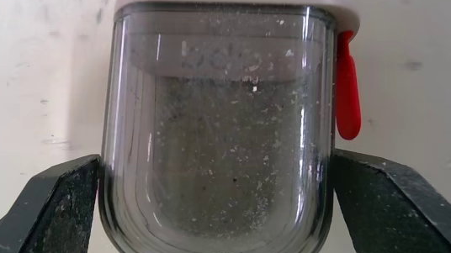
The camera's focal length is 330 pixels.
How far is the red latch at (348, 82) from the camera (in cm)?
9.5
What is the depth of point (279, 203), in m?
0.086
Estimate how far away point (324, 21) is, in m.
0.088
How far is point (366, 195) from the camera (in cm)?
8.0
